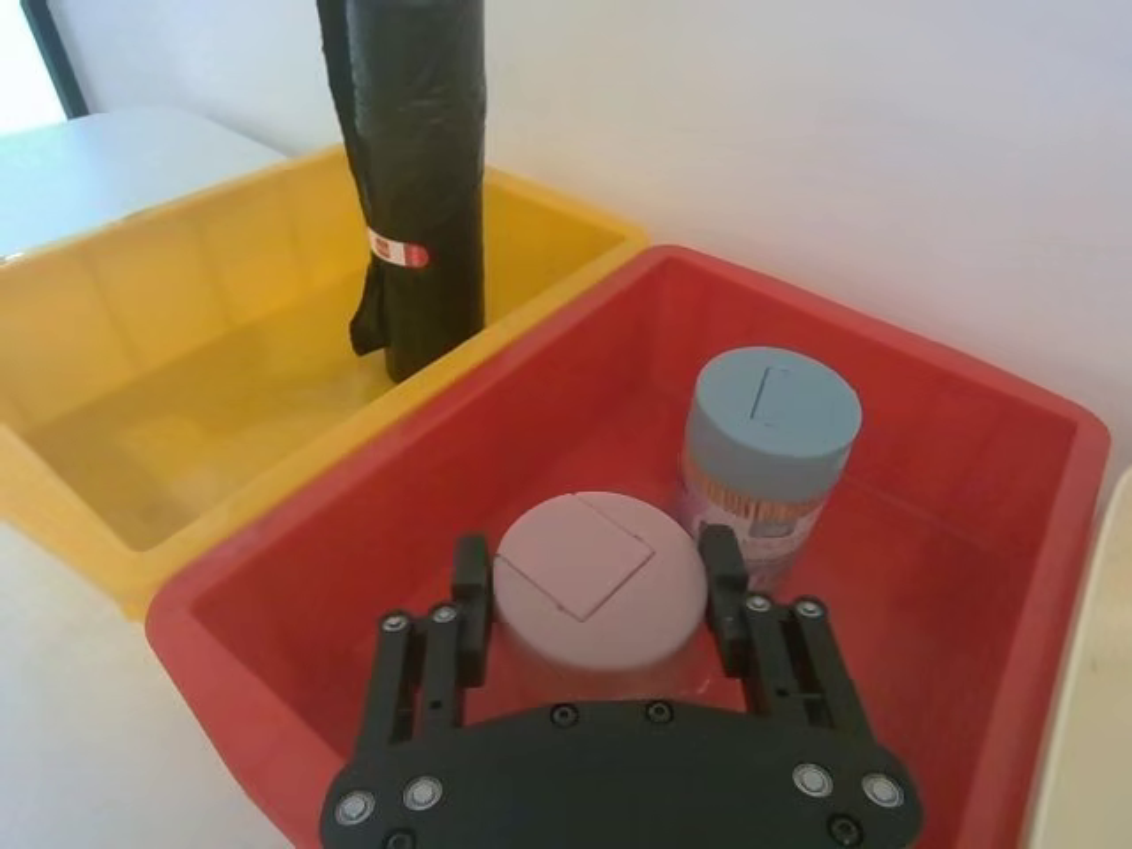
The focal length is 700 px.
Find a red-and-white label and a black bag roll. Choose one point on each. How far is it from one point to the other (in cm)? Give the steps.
Red-and-white label: pixel (402, 255), depth ≈ 26.7 cm
Black bag roll: pixel (402, 57), depth ≈ 20.9 cm
Offset in the image plane ≈ 4.8 cm
Depth offset = 26.7 - 20.9 = 5.8 cm
Total distance = √(offset in the image plane² + depth offset²) = √(4.8² + 5.8²) = 7.5 cm
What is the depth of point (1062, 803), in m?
0.206
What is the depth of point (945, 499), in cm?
26.6
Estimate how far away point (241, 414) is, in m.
0.309
